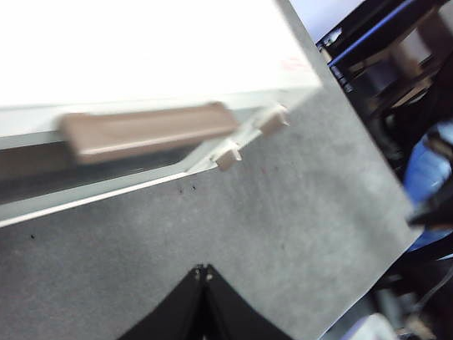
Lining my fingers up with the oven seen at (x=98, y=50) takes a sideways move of 6.0 centimeters to the left.
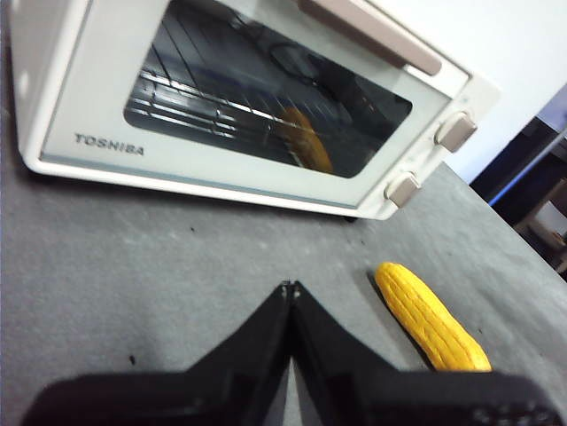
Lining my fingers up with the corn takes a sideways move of 12.2 centimeters to the right.
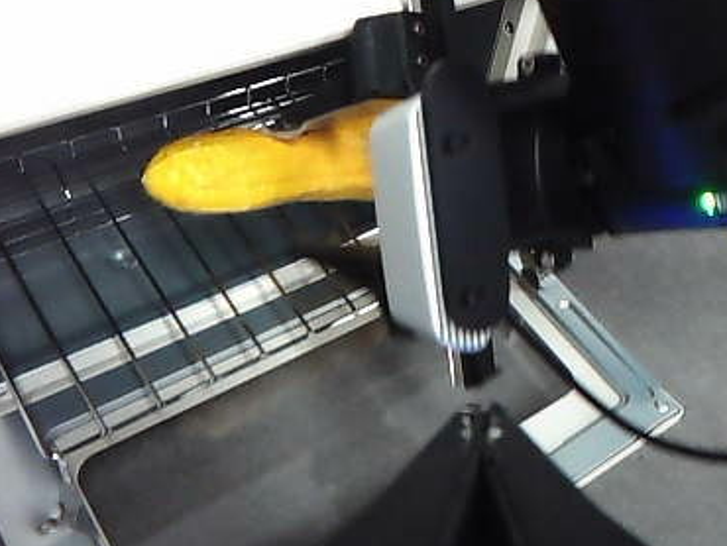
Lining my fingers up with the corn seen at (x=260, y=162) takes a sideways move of 8.1 centimeters to the left.
